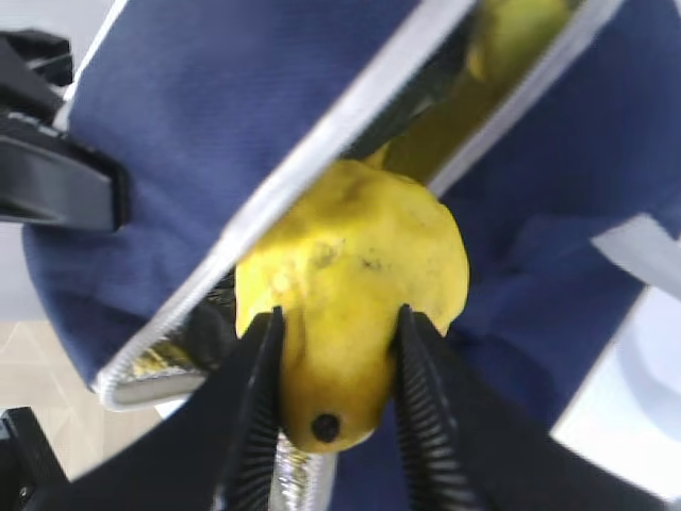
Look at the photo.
> nearer the camera? the pear near (356, 256) or pixel (430, 372)
pixel (430, 372)
> Which is farther out, pixel (418, 461) or pixel (488, 473)?
pixel (418, 461)
> Tell me the distance from the camera to pixel (69, 205). Report lengths in centimetres. Leave out the unit.
16.3
> Would you say pixel (664, 426) lies more than 59 cm from where the camera is?
Nope.
